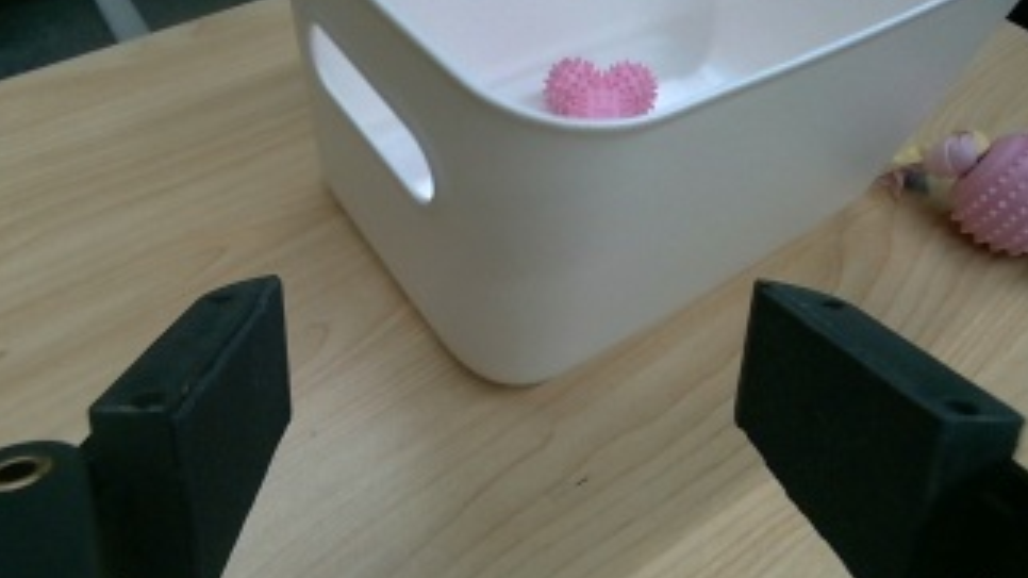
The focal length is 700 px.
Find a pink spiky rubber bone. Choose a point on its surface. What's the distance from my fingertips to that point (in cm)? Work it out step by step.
Where the fingertips would meet: at (506, 330), depth ≈ 11.4 cm
Pink spiky rubber bone: at (589, 94), depth ≈ 34.7 cm
Forward = object depth - fingertip depth = 34.7 - 11.4 = 23.3 cm
Right of the fingertips ≈ 6.1 cm
Down from the fingertips ≈ -10.3 cm
Straight-line distance = sqrt(forward^2 + right^2 + down^2) = sqrt(23.3^2 + 6.1^2 + (-10.3)^2) = 26.2 cm
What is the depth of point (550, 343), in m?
0.246
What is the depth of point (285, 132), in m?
0.365
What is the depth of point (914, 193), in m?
0.366
